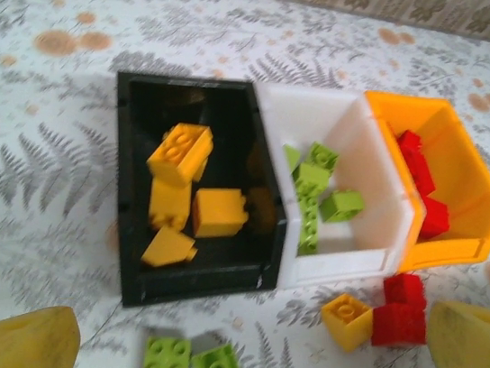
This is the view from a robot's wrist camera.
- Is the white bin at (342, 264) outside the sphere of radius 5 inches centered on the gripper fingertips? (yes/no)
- Yes
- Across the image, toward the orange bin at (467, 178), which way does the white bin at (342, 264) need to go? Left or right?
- Right
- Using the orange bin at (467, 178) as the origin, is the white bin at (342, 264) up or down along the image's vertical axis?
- Down
